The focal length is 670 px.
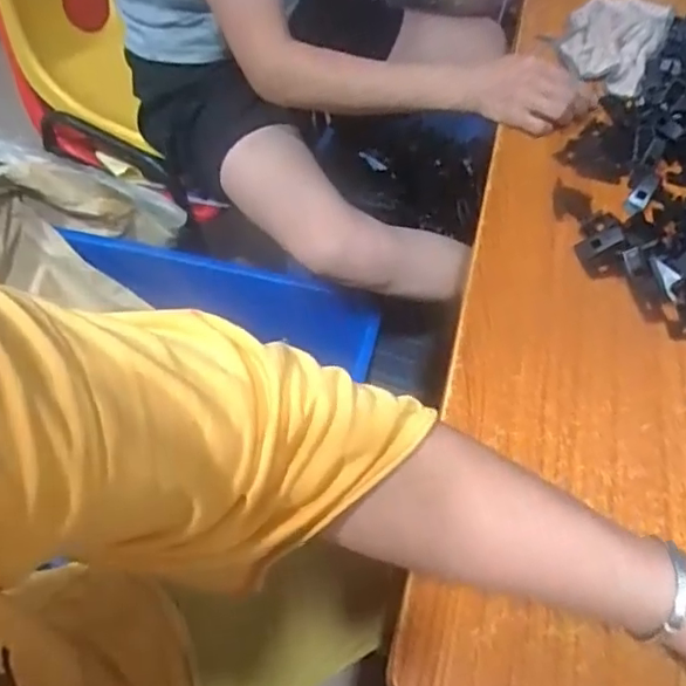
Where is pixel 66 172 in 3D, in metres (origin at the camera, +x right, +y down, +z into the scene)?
(-0.373, -0.231, 0.913)

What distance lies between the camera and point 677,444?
0.467 meters

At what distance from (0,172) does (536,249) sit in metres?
0.726

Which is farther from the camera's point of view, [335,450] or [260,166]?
[260,166]

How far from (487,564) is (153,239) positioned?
0.804 metres

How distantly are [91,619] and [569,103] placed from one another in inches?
23.87

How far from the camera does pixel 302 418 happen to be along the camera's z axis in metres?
0.301

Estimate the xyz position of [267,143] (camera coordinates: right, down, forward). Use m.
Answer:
(-0.089, -0.236, 0.790)

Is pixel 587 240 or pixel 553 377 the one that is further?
pixel 587 240

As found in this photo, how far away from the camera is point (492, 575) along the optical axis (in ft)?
1.034

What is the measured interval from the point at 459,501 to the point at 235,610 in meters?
0.243

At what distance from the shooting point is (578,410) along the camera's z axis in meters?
0.481

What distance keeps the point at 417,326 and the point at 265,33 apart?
1.543 feet

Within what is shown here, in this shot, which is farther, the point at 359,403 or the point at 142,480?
the point at 359,403

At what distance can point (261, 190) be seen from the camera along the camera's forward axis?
77.5 centimetres

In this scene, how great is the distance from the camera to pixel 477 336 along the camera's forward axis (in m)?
0.516

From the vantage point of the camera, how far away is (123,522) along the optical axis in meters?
0.263

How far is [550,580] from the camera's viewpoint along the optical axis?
0.308 meters

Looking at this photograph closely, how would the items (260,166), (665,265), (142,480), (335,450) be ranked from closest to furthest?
(142,480)
(335,450)
(665,265)
(260,166)

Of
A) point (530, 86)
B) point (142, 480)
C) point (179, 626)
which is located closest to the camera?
point (142, 480)

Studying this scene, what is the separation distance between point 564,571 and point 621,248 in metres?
0.338

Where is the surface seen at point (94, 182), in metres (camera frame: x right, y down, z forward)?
(-0.340, -0.221, 0.925)

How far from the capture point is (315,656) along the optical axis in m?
0.505
